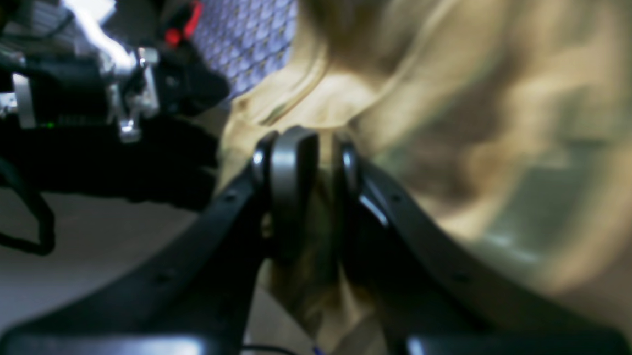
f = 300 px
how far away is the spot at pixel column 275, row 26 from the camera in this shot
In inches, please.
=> ~12.3in
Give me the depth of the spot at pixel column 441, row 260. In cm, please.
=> ~6.1cm
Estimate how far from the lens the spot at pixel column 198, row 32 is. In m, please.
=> ~0.471m
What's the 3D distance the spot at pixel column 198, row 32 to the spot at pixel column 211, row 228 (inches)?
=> ~19.4in
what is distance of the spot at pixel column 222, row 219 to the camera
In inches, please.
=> ~2.9in
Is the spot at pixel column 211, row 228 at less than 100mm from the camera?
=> yes
